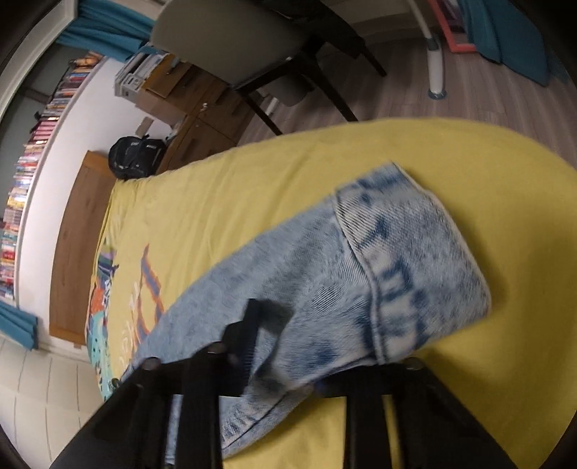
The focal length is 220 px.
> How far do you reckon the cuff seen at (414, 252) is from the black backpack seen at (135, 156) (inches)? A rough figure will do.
Estimated: 63 in.
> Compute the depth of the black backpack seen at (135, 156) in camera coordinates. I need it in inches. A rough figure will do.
About 45 in from the camera.
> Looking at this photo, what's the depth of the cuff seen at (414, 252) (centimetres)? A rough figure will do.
8 cm or so.
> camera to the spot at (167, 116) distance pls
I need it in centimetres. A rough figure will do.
About 128 cm from the camera.
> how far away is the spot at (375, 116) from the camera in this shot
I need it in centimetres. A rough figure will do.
It's roughly 76 cm from the lens.
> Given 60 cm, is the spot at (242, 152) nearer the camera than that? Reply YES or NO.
YES
